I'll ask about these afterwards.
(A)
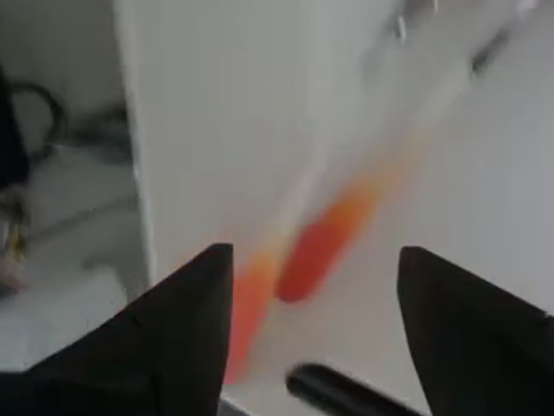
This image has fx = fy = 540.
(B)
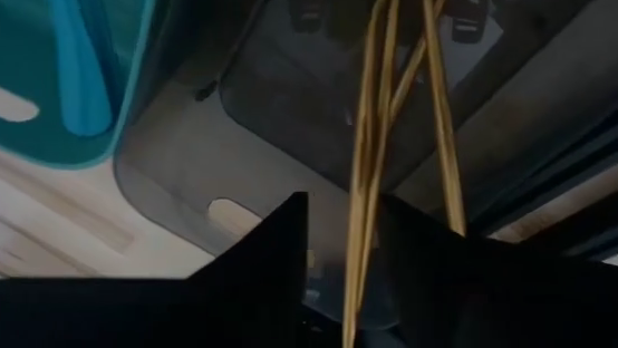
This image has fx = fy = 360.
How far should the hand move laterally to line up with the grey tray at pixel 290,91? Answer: left by 2.5 cm
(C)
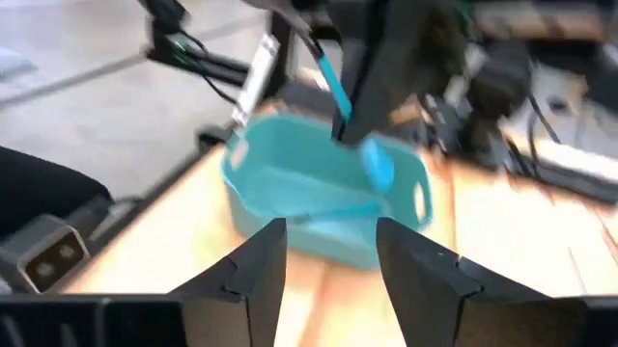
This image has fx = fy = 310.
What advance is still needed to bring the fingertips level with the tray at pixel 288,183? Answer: 27.3 cm
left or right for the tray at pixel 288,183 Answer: left
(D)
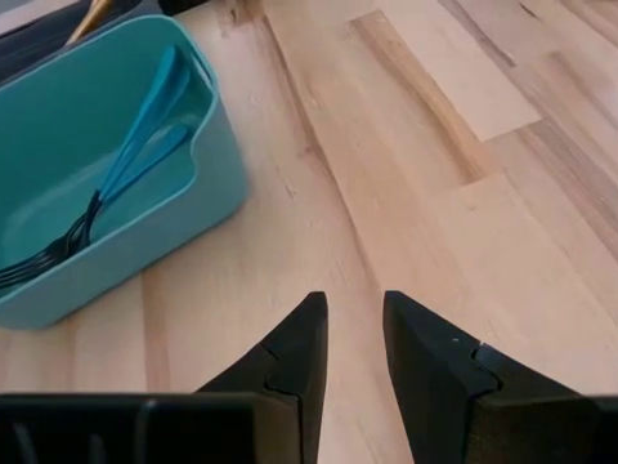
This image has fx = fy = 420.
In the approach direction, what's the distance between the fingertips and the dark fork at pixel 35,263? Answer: 16.0 cm
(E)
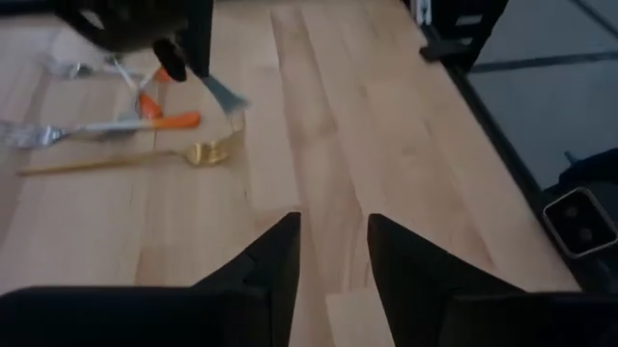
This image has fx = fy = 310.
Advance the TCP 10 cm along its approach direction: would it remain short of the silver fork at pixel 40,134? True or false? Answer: true
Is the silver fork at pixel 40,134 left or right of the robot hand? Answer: left
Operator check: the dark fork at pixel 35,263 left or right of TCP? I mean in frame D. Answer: left
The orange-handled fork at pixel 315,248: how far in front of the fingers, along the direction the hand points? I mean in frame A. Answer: 8.2 cm
